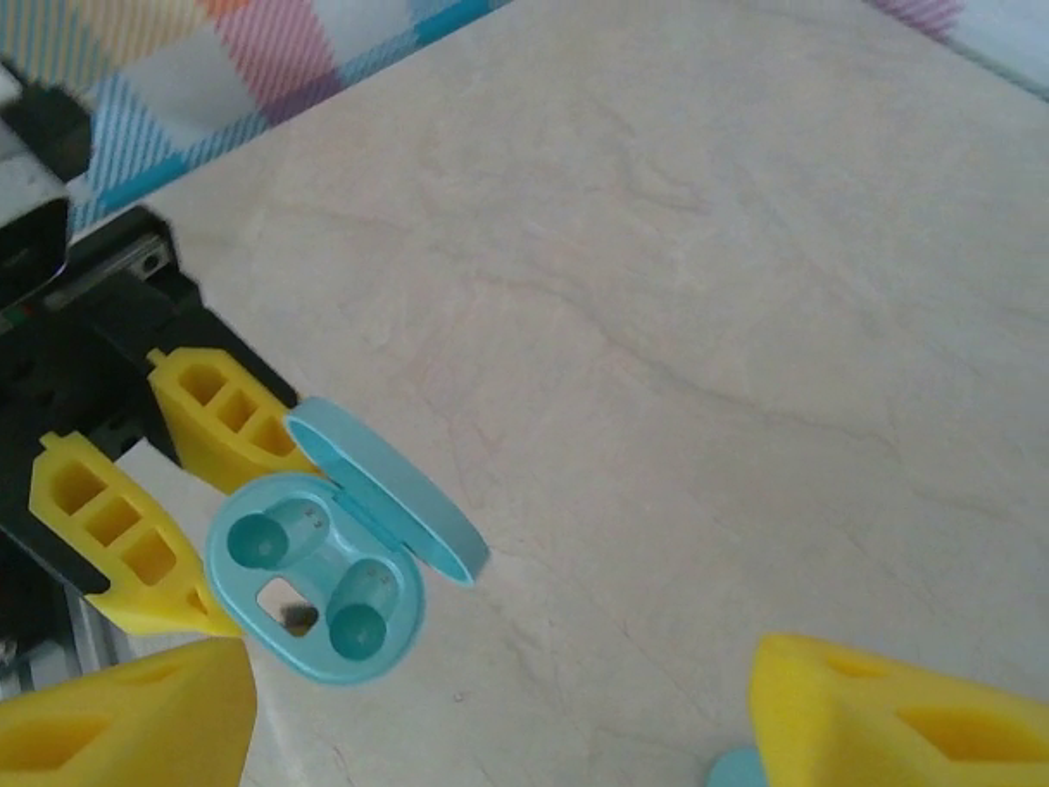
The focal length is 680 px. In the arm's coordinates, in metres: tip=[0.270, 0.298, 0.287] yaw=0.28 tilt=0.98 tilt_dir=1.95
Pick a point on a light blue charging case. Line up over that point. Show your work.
Light blue charging case: at (345, 534)
Where the gripper would land: (578, 765)
Error right in the picture ≈ -0.048 m
Error up in the picture ≈ 0.044 m
Picture right, in the arm's axes = (cos(yaw), sin(yaw)) = (cos(0.28), sin(0.28)) = (0.961, 0.276)
Picture up, in the arm's axes = (-sin(yaw), cos(yaw)) = (-0.276, 0.961)
Move = error right × picture right + error up × picture up = -0.048 × (0.961, 0.276) + 0.044 × (-0.276, 0.961) = (-0.058, 0.029) m
Goal = tip + move = (0.270, 0.298) + (-0.058, 0.029) = (0.212, 0.327) m
Length of the move = √((-0.058)² + 0.029²) = 0.065 m
Lined up before moving (within 0.02 m)? 0.065 ≥ 0.02, so no
